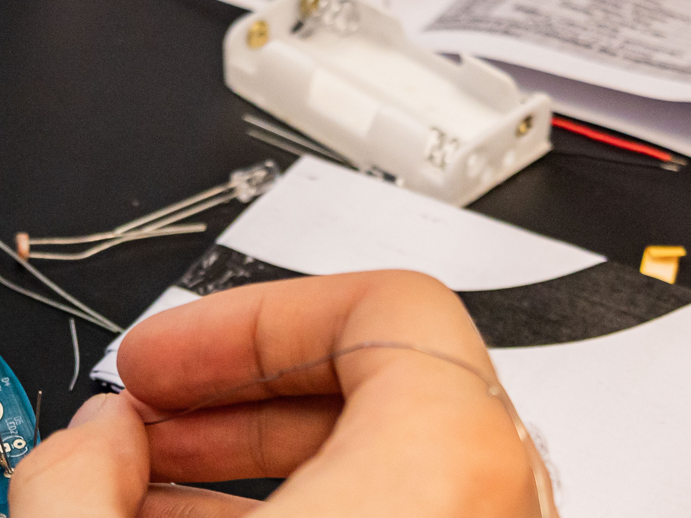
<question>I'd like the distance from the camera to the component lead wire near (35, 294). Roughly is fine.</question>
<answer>The depth at the component lead wire near (35, 294) is 27cm.</answer>
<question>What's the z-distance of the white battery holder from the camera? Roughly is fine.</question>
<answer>Looking through the camera, the white battery holder is about 31cm away.</answer>
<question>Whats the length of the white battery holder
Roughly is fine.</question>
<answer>The actual length of the white battery holder is close to 6cm.</answer>
